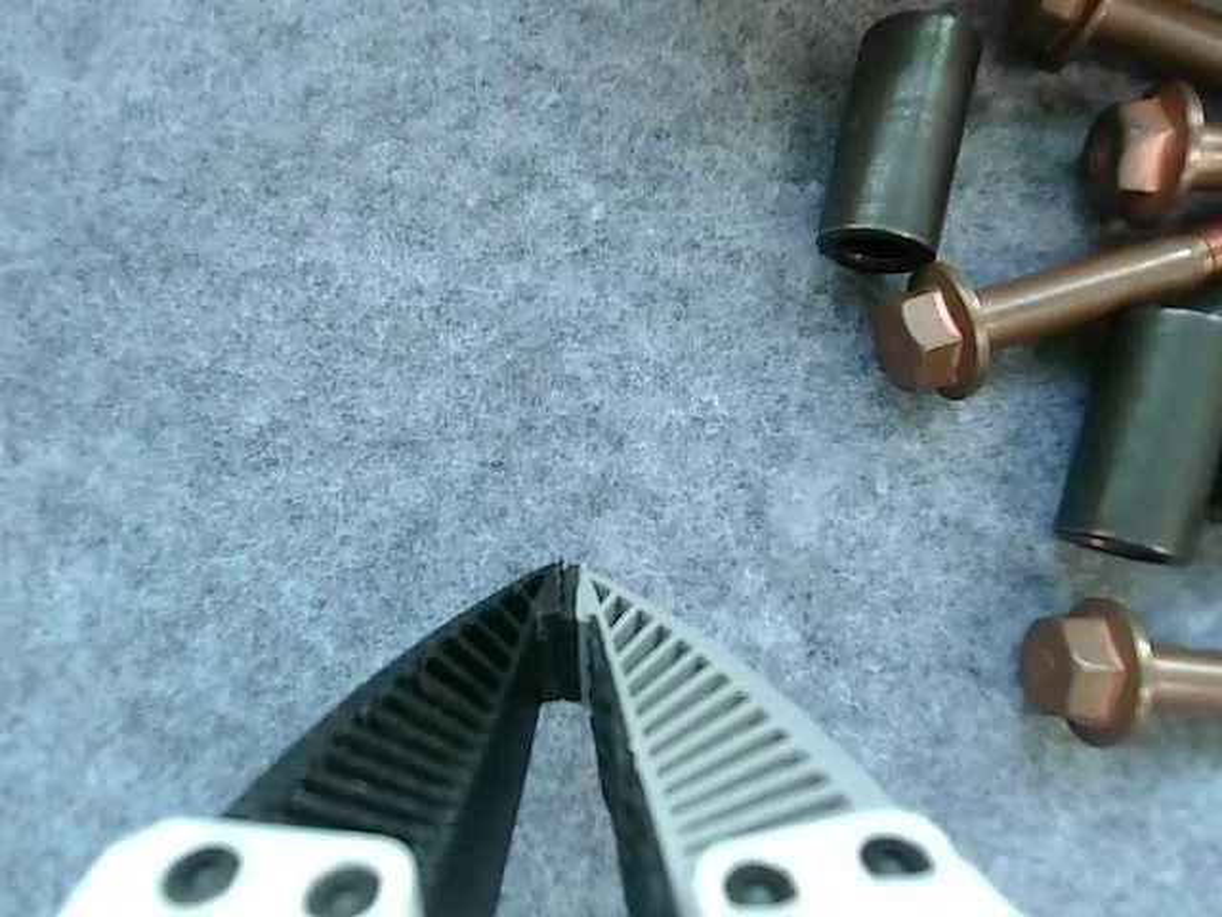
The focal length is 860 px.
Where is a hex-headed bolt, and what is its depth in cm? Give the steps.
Position in the image: (1072, 669)
Edge pixels: (1099, 598), (1138, 726)
Size in pixels = sqrt((1138 - 1099)^2 + (726 - 598)^2) = 134 px
Actual size: about 1.6 cm
Distance = focal length * actual size / size in pixels = 860 * 1.6 / 134 = 10.3 cm
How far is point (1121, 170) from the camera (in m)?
0.115
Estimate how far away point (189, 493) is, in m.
0.126
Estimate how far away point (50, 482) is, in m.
0.126
